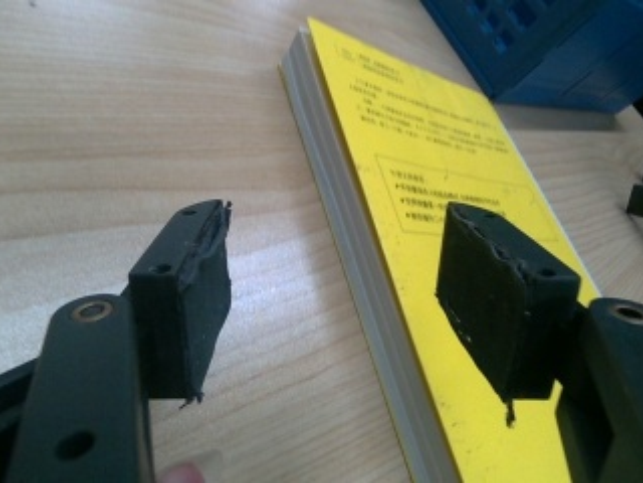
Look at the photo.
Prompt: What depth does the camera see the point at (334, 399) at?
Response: 5.3 inches.

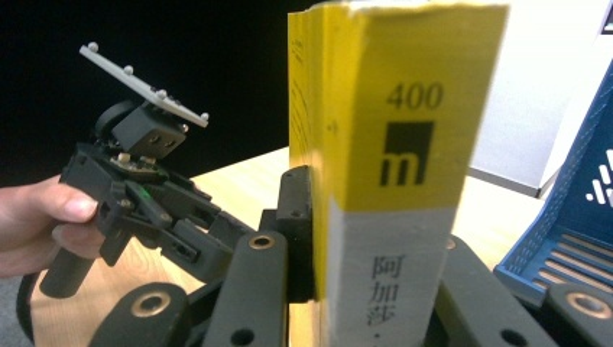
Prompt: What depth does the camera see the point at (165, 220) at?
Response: 7.0 inches.

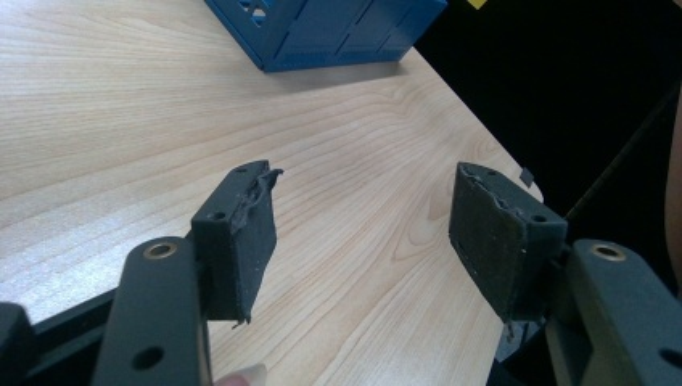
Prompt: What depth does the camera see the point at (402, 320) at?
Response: 8.6 inches.

